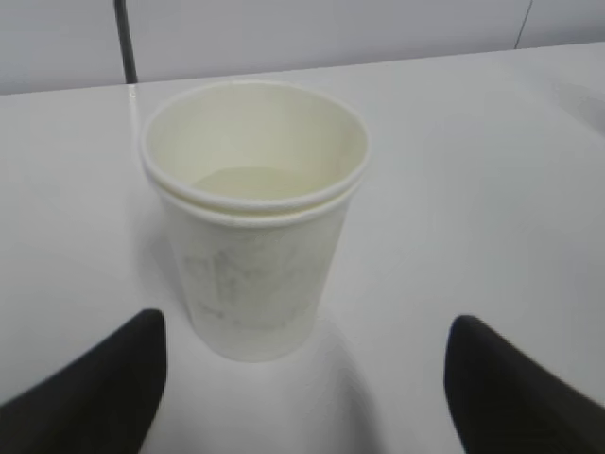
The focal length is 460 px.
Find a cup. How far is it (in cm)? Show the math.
Pixel: (255, 165)
Opposite edges: (194, 327), (277, 82)
Size in the image = sqrt((277 - 194)**2 + (327 - 82)**2) = 259 px
Actual size ~ 9.6 cm
Depth = focal length * actual size / size in the image = 460 * 9.6 / 259 = 17.1 cm
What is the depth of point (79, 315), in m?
0.18
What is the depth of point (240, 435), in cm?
15.1
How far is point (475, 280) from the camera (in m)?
0.21
